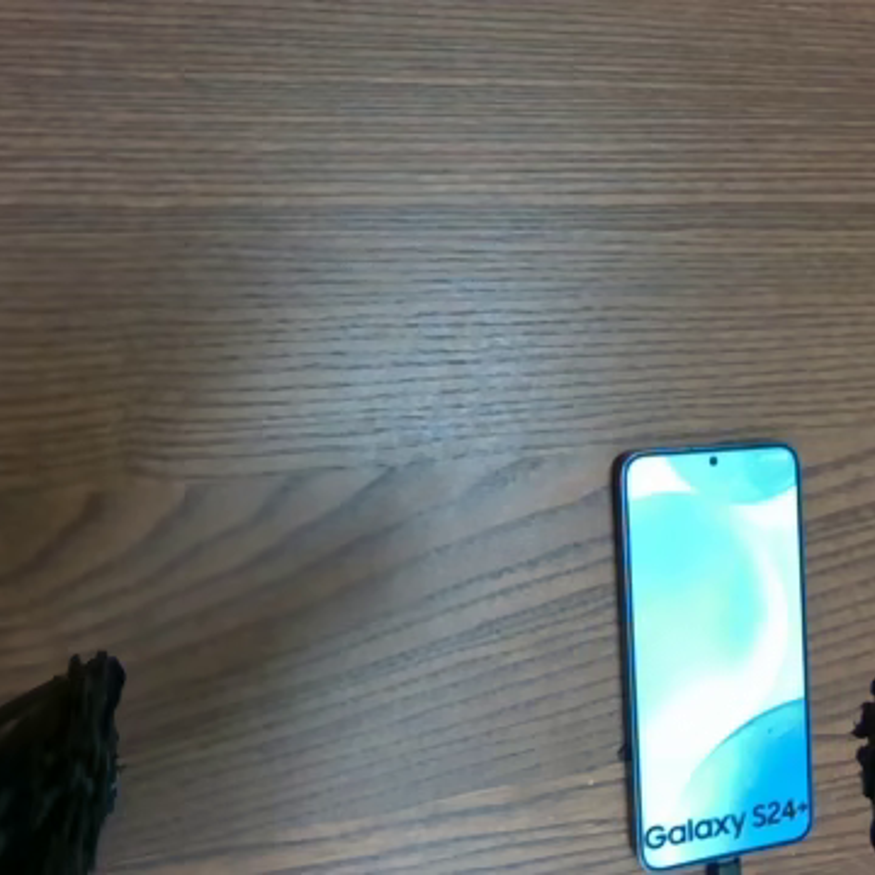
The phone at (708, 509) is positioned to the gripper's right.
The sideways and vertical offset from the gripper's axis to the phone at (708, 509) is 7.9 cm right and 8.2 cm down.
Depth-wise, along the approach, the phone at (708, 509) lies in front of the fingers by 18.4 cm.
